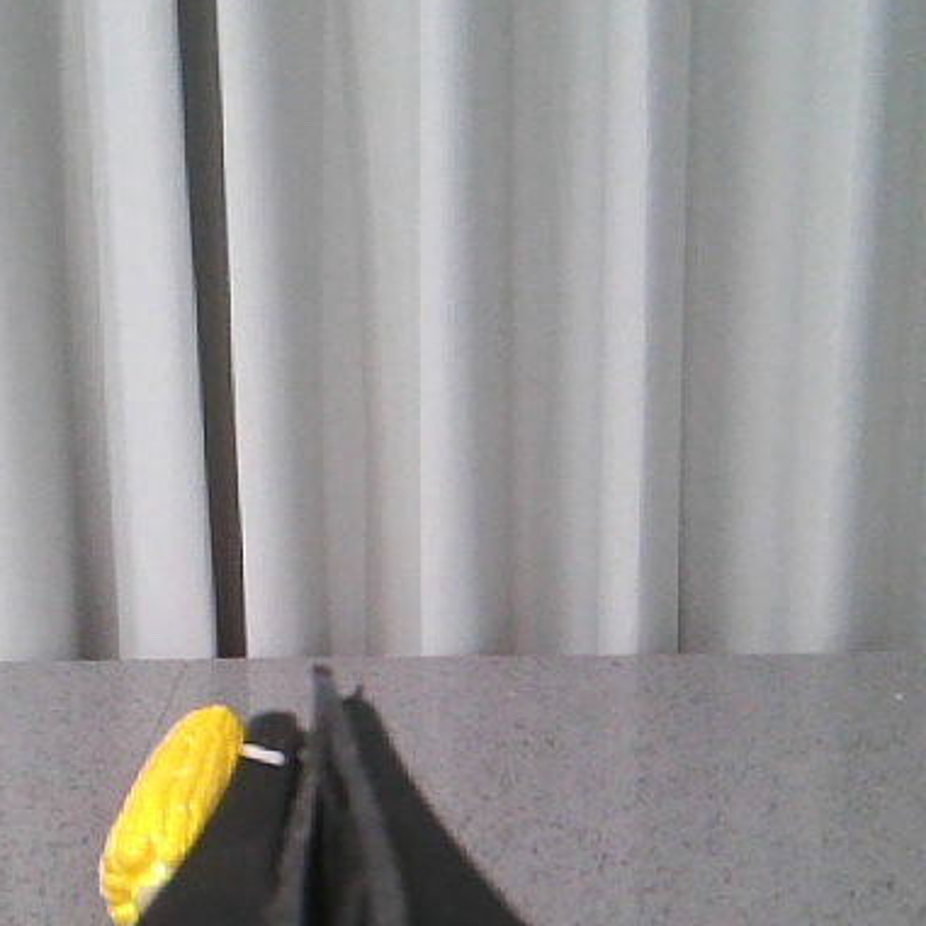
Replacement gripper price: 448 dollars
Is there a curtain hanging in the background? Yes, there is.
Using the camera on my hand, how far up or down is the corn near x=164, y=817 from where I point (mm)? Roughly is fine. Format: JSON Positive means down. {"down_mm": 223}
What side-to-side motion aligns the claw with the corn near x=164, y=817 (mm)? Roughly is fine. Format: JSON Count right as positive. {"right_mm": -57}
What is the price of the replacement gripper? 448 dollars
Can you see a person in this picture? No, nobody is visible.
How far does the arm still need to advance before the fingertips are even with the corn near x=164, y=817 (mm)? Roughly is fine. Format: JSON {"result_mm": 296}
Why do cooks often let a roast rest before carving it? Resting helps the meat keep more of its juices when it is cut.
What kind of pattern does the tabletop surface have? Fine dark speckles
